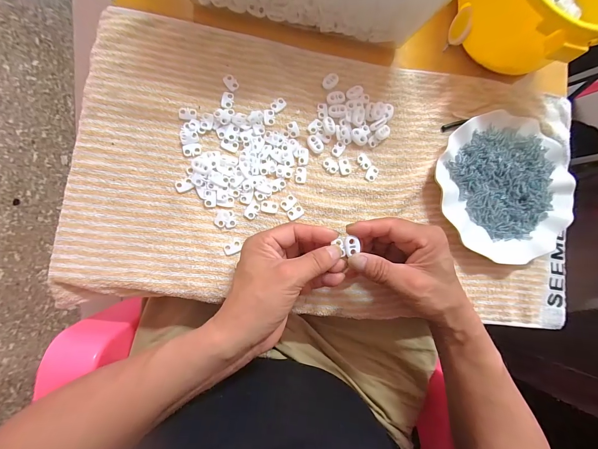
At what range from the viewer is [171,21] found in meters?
0.297

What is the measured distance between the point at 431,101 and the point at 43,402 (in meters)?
0.492

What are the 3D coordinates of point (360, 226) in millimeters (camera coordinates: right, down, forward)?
(59, 2, 260)

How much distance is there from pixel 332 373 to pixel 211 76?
15.48 inches

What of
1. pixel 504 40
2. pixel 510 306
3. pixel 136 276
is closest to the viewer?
pixel 136 276

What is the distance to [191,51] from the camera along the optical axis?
301 millimetres

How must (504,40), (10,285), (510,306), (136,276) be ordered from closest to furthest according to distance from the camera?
(136,276), (504,40), (510,306), (10,285)

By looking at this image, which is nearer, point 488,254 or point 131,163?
point 131,163

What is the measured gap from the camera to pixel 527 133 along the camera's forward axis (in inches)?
13.55

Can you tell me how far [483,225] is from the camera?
0.336 meters

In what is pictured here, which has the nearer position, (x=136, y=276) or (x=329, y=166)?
(x=136, y=276)

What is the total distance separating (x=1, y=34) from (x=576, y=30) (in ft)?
4.050

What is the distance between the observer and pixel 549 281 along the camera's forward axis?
35.7 cm

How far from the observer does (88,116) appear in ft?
0.911

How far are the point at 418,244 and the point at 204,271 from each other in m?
0.214

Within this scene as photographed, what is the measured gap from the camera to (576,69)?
0.770 m

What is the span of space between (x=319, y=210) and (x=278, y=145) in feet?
0.288

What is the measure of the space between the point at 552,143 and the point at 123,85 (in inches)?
20.24

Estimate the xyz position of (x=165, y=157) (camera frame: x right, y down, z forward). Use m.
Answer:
(-0.142, -0.072, 0.288)

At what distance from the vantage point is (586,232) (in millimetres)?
1059

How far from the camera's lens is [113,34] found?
11.33 inches

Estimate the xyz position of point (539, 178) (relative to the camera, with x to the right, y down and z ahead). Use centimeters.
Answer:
(30.4, -5.9, 34.1)

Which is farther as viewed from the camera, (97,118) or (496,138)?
(496,138)
